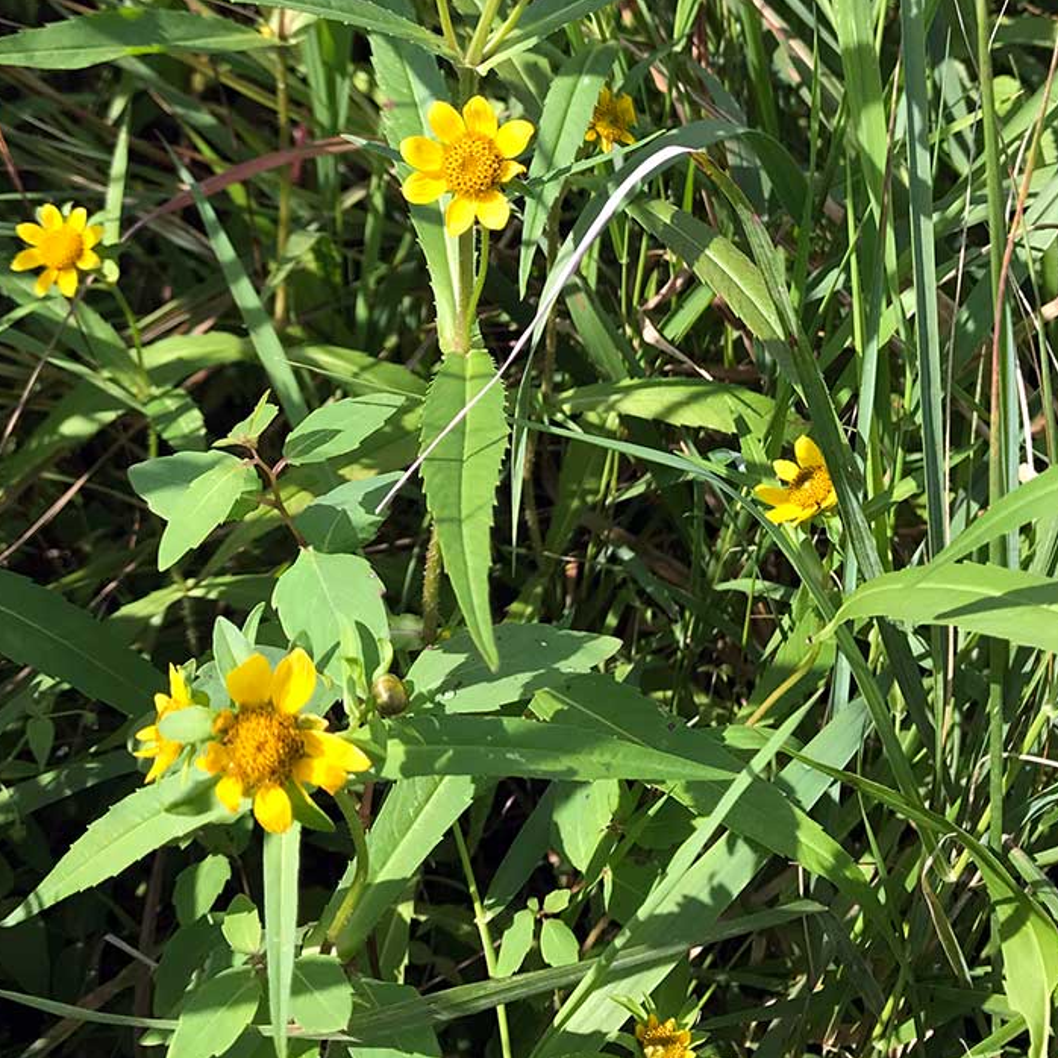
What gripper opening do I need for the green leaf seen at (464, 479)? (in cm) Answer: 1.7
